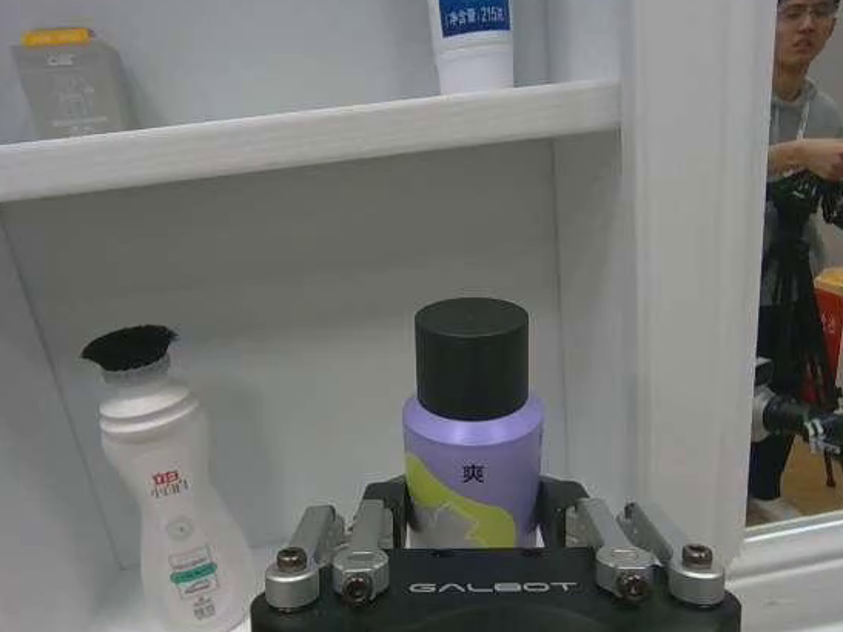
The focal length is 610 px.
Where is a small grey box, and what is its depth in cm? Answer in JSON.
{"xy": [68, 80], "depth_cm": 23.9}
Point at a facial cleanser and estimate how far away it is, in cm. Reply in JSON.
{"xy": [473, 33], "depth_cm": 24.4}
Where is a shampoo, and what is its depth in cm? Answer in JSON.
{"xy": [473, 441], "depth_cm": 18.4}
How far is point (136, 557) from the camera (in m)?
0.340
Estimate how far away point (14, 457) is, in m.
0.260
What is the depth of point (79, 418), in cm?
31.2
